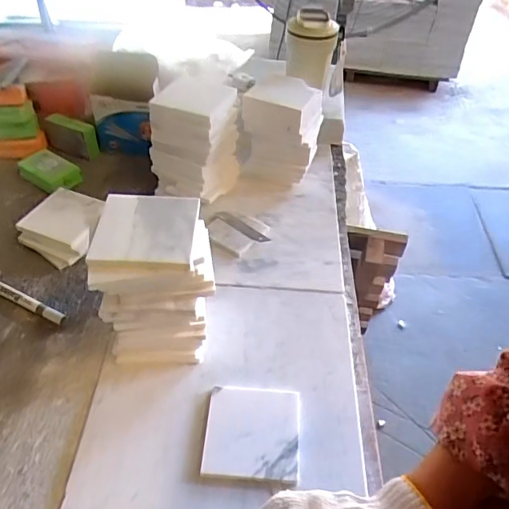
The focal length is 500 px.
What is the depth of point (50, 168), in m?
0.848
